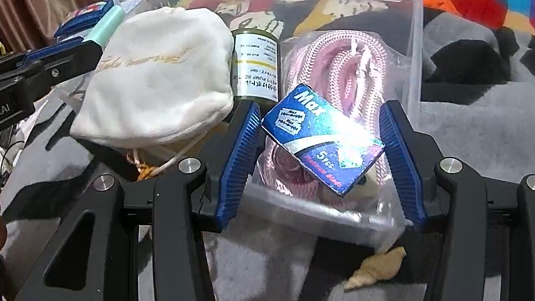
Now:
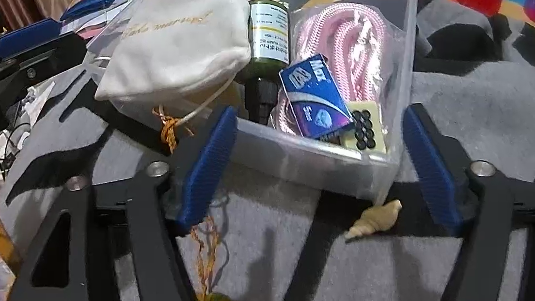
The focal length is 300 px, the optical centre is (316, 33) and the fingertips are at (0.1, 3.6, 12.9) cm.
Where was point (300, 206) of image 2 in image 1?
[295, 253]
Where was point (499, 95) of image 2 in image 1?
[509, 121]
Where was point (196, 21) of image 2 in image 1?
[171, 60]
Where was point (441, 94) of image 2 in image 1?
[448, 125]
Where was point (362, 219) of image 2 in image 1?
[362, 269]
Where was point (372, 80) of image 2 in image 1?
[373, 116]
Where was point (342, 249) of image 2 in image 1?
[341, 298]
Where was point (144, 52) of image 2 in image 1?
[116, 92]
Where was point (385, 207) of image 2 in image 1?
[388, 255]
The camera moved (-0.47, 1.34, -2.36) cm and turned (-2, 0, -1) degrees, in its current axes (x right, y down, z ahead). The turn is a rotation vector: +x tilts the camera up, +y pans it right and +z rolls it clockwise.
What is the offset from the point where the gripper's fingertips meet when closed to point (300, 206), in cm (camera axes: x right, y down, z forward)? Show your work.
Same point in image 1: (295, 253)
Lens distortion: too large to triangulate
Estimated depth: about 17.4 cm
Right of the camera: about -1.0 cm
Down from the camera: about 11.4 cm
From the fingertips = (right, down, depth) - fingertips = (-1.0, 11.4, 17.4) - (0.1, 3.6, 12.9) = (-1.1, 7.8, 4.5) cm
Between the fingers? no
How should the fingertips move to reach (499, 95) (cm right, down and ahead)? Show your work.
Same point in image 1: (509, 121)
Lens distortion: too large to triangulate
Estimated depth: about 20.6 cm
Right of the camera: about 14.8 cm
Down from the camera: about 4.9 cm
From the fingertips = (right, down, depth) - fingertips = (14.8, 4.9, 20.6) - (0.1, 3.6, 12.9) = (14.7, 1.3, 7.7) cm
Between the fingers? no
